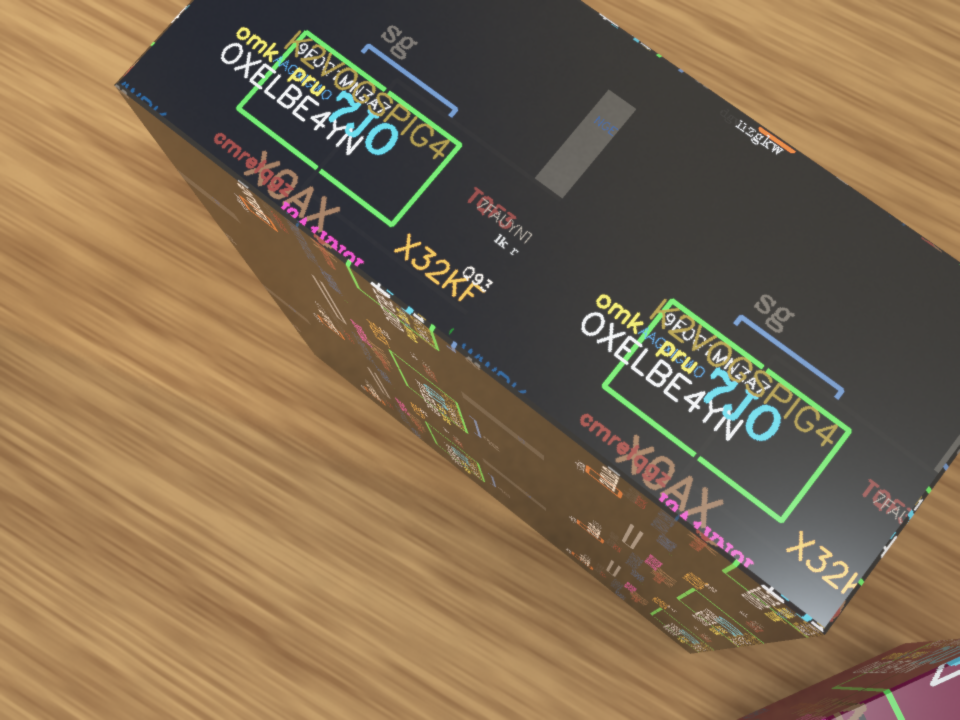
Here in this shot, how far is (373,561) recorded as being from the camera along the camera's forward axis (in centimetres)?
40.1

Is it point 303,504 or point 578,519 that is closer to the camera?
point 578,519

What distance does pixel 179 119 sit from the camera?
222 mm

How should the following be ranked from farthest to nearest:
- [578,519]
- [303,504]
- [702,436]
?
[303,504] > [578,519] > [702,436]

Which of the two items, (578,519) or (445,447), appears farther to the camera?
(445,447)

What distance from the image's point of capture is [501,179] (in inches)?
8.52

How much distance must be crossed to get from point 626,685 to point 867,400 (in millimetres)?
206

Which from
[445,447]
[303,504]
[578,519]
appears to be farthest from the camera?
[303,504]

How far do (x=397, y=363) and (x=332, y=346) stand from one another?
0.241 ft

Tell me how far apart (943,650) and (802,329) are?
15.4 cm

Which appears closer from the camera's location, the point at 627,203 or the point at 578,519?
the point at 627,203

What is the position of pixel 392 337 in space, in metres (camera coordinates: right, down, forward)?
(-0.017, -0.004, 0.252)

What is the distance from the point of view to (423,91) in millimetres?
221

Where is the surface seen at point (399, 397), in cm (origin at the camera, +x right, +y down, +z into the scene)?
(-2.2, 1.0, 34.2)

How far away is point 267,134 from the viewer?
0.22 metres

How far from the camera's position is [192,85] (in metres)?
0.22

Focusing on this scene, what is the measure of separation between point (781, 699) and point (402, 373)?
6.78 inches

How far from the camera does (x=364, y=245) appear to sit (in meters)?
0.21

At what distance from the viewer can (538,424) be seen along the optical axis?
0.22 metres

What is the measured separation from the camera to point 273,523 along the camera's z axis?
405mm

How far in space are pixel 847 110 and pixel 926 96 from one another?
0.03 m

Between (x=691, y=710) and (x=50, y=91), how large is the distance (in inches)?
11.72

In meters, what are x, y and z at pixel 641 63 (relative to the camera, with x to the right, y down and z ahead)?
(0.028, -0.051, 0.220)
